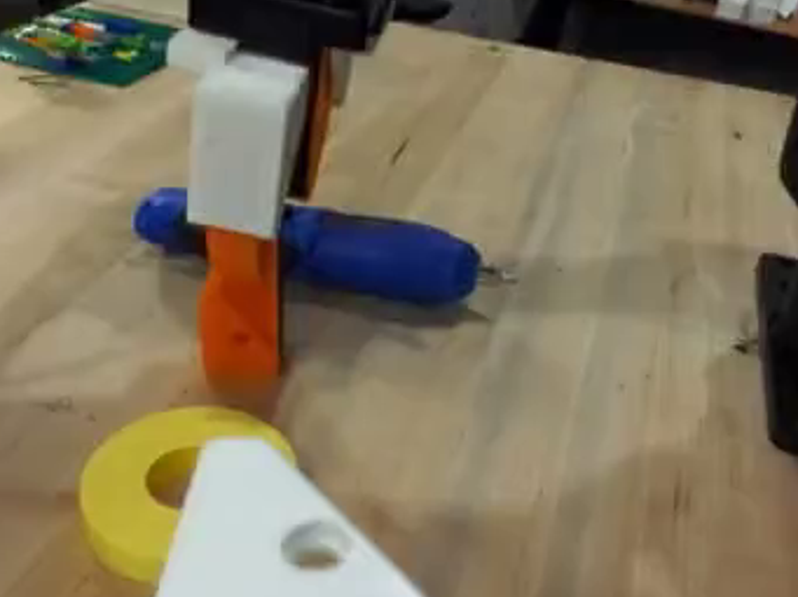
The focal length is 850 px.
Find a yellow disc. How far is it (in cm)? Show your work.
Position in the image: (141, 464)
Endpoints: (91, 545), (241, 415)
Size in pixels = sqrt((241 - 91)**2 + (545 - 415)**2) = 198 px
True size ~ 8.5 cm
Depth = focal length * true size / size in pixels = 850 * 8.5 / 198 = 36.5 cm
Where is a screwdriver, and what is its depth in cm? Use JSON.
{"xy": [387, 258], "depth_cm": 48.2}
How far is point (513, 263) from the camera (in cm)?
55.3
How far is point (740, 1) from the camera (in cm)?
178.8
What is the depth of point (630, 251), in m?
0.579
